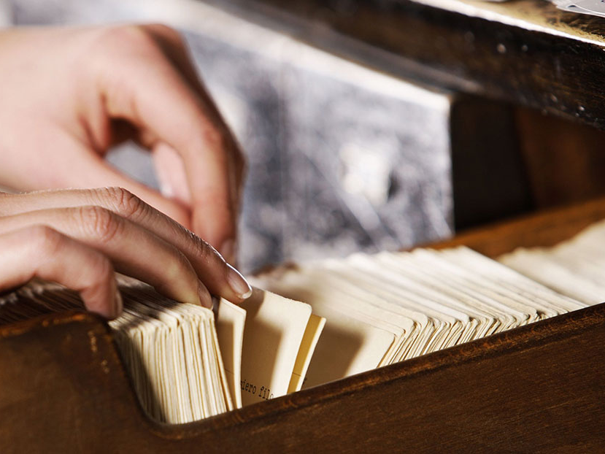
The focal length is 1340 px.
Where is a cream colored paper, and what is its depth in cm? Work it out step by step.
Pixel: (271, 344)
Edges: (258, 401), (280, 296)
Span in the image = √((280 - 258)² + (401 - 296)²) = 107 px
Actual span ≈ 3.6 cm
Distance = focal length × actual span / span in the image = 1340 × 3.6 / 107 = 45.1 cm
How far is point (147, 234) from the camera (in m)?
0.425
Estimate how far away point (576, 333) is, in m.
0.448
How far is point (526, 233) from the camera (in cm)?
62.3
